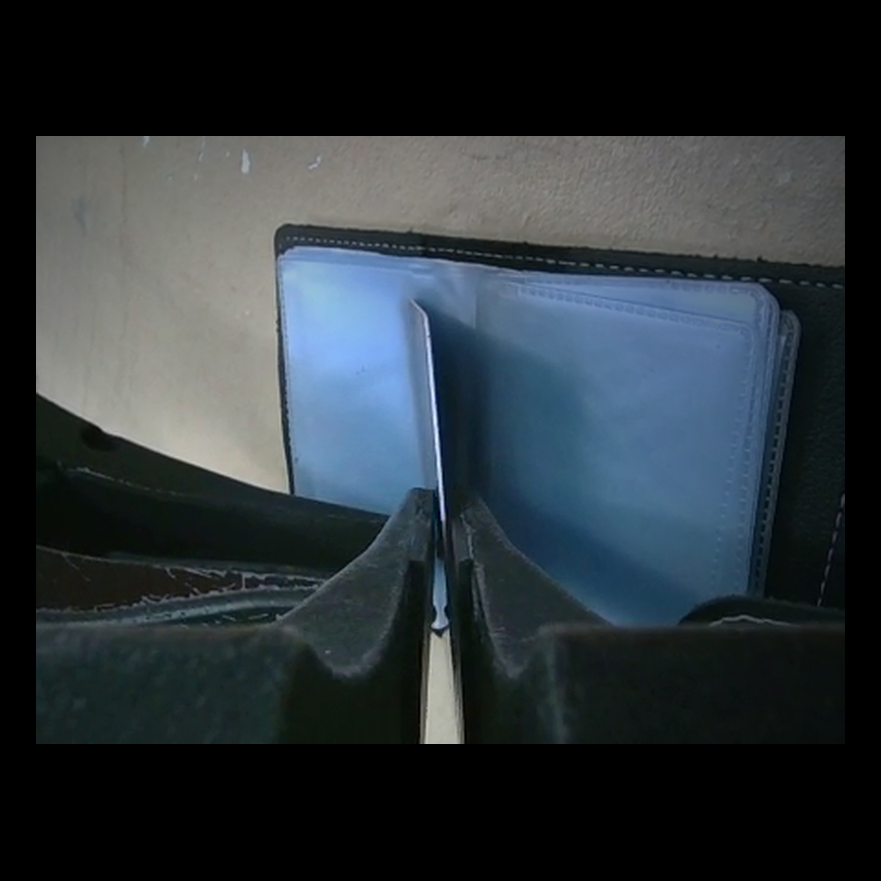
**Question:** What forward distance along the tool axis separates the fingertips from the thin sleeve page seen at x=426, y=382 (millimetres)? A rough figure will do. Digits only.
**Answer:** 29

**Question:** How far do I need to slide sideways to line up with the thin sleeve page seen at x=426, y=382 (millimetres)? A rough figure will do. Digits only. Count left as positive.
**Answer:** +3

